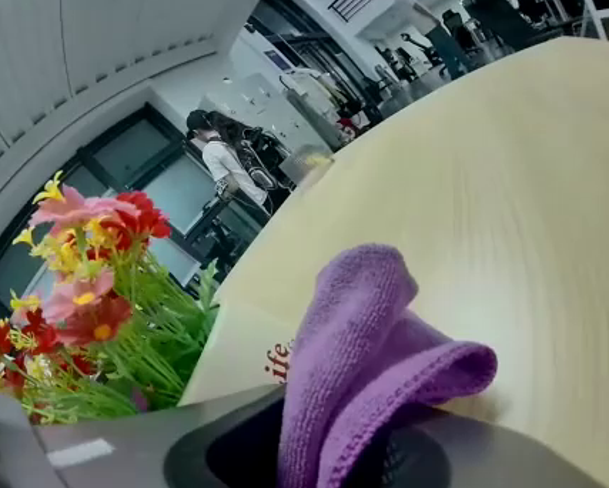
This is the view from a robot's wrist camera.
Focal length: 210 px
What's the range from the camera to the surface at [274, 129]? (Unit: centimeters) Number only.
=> 222.3
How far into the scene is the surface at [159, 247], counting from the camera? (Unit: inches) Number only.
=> 82.6
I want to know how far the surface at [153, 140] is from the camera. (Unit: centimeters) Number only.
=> 234.6
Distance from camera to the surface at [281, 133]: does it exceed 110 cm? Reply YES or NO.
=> YES
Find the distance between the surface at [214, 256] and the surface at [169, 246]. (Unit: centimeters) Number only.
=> 53.6
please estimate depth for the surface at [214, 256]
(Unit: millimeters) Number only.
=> 2493
